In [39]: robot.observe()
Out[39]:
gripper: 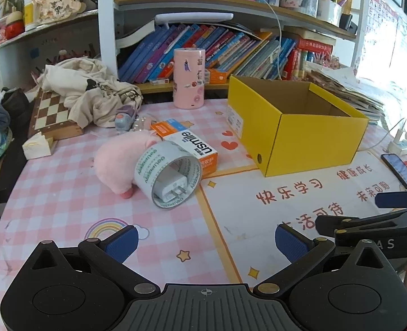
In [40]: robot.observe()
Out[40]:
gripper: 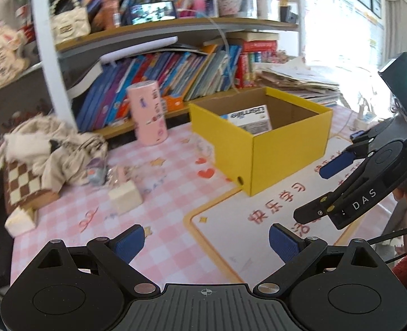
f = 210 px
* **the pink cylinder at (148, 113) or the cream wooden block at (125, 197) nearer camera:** cream wooden block
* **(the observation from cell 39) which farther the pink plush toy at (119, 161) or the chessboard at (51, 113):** chessboard
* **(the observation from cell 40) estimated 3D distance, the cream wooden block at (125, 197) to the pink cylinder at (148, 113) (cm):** 24.5
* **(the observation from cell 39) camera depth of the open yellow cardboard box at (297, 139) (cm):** 31.2
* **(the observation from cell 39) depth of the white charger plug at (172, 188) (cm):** 28.3
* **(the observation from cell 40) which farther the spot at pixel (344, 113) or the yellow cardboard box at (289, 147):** spot at pixel (344, 113)
